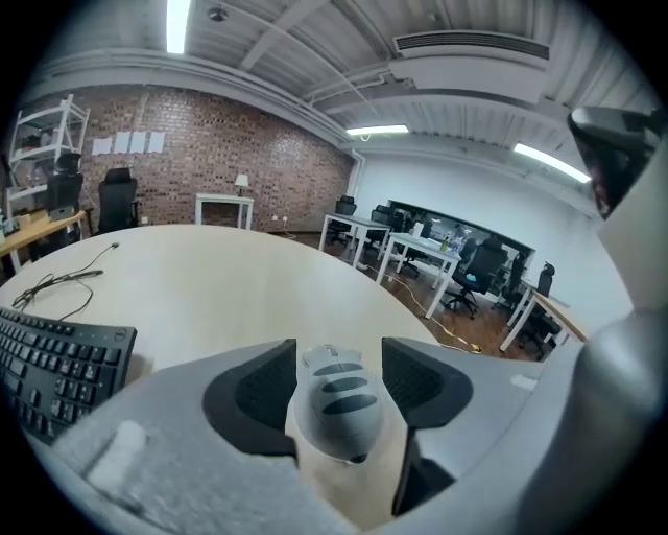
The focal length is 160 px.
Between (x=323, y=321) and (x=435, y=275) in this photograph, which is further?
(x=435, y=275)

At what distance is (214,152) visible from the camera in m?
1.739

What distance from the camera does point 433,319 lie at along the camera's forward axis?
1636mm

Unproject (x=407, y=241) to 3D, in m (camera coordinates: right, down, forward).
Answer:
(0.768, -0.239, 1.608)

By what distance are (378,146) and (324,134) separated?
1.245 m

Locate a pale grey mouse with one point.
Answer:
(336,401)

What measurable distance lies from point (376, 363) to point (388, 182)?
4.242 m

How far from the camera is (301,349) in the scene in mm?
172

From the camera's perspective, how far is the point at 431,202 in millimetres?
3111

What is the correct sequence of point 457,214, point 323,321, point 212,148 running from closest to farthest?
point 323,321
point 212,148
point 457,214

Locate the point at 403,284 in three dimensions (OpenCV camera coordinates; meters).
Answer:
(1.066, 0.334, 2.386)

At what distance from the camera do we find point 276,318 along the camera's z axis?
20.8 cm

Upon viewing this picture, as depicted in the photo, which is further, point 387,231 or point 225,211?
point 387,231

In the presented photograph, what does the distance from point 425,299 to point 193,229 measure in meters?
2.530

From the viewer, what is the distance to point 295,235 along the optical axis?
3560mm

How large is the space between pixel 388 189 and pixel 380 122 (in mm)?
1573

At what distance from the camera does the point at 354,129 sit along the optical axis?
230.1 cm

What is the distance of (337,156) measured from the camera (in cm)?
353.8
